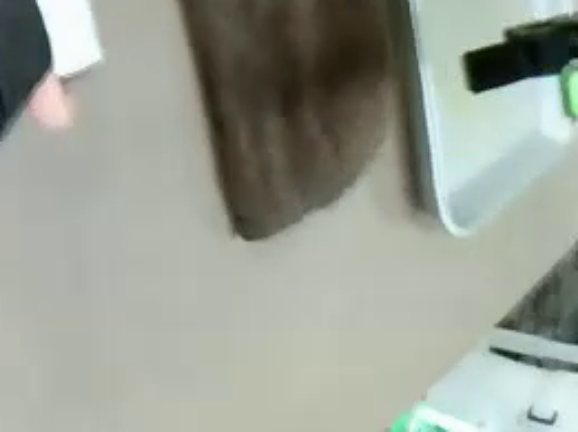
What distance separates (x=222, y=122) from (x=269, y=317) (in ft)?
0.429

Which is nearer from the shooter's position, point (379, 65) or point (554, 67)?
point (554, 67)

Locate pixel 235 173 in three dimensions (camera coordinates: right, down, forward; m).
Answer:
(-0.028, -0.023, 0.435)

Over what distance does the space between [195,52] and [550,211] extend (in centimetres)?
54.7

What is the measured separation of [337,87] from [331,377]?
199mm

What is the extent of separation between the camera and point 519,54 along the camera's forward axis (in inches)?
16.95

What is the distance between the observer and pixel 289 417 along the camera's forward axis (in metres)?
0.519

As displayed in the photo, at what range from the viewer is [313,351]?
53.0 centimetres

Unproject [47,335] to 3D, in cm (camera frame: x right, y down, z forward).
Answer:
(-11.4, 5.6, 36.3)

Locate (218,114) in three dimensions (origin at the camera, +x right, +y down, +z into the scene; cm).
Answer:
(-3.7, -5.5, 42.2)

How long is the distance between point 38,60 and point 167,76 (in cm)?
20.9

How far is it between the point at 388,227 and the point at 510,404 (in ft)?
1.303

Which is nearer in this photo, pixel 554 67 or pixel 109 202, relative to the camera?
pixel 109 202

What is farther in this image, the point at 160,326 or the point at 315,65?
the point at 315,65

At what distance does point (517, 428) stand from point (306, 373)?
0.441 meters

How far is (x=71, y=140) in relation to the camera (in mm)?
364

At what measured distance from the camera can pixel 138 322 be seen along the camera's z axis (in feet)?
1.335

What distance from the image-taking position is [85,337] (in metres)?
0.380

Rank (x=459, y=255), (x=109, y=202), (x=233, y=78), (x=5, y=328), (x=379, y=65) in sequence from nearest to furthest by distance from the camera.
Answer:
(x=5, y=328)
(x=109, y=202)
(x=233, y=78)
(x=379, y=65)
(x=459, y=255)

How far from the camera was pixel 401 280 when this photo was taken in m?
0.608

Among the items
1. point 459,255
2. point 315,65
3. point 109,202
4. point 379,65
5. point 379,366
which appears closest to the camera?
point 109,202

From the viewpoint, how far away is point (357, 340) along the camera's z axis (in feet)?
1.868

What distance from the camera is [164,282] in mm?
419
